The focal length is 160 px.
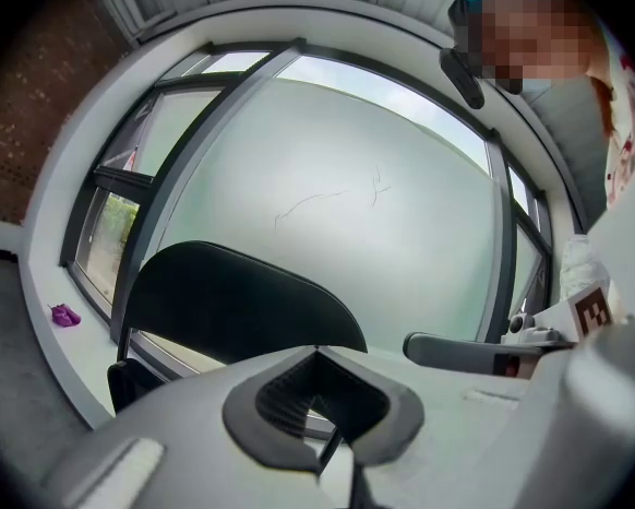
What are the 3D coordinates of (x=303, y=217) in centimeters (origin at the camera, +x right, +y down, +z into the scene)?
(-5.0, -13.5, 60.2)

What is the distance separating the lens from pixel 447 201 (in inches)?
25.98

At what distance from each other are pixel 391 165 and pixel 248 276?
741 millimetres

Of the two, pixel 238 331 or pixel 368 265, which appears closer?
pixel 238 331

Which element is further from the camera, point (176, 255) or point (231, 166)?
point (231, 166)

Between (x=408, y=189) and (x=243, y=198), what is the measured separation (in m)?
0.683

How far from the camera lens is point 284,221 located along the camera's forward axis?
0.595 meters

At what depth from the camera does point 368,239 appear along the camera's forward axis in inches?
23.89

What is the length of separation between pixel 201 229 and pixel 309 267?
1.484ft

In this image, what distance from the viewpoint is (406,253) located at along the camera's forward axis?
0.611m

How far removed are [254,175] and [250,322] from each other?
23.56 inches

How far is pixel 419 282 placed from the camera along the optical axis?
602mm

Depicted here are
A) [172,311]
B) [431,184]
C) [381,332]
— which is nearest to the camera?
[172,311]

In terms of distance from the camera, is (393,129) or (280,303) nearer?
(280,303)

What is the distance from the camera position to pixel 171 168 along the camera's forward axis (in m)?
0.483

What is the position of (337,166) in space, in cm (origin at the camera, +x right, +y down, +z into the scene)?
(8.3, -36.1, 63.8)

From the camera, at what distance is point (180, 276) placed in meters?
0.214

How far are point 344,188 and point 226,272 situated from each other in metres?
0.549

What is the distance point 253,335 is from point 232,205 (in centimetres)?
54.3

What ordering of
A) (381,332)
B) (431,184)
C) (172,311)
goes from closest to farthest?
(172,311) < (381,332) < (431,184)

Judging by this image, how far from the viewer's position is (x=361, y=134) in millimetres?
670

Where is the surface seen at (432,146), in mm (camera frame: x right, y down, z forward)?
(608, -578, 699)

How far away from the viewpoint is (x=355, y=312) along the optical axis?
574mm
